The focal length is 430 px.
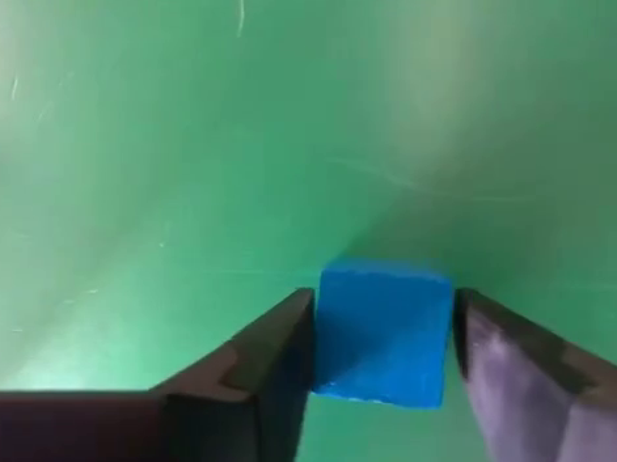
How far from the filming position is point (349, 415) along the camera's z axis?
0.119m

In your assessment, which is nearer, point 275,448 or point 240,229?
point 275,448

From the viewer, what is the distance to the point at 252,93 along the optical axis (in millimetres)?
123

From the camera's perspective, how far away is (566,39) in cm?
10.7

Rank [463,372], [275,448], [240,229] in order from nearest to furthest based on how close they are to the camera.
1. [275,448]
2. [463,372]
3. [240,229]

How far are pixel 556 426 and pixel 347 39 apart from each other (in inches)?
4.11

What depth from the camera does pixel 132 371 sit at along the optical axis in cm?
13.1

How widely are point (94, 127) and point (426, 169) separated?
9.8cm

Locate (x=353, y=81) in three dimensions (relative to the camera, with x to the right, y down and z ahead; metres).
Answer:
(0.013, -0.042, 0.118)

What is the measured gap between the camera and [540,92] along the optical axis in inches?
4.28

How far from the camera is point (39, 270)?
13.5cm

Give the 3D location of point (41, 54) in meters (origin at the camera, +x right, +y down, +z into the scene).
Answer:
(-0.079, -0.053, 0.134)

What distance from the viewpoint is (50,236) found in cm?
13.5

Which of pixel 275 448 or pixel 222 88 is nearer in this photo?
pixel 275 448

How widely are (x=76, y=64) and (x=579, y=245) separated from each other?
153 mm

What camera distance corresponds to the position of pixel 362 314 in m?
0.096

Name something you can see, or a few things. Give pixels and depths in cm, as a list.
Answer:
- blue block (384, 333): 9.6 cm
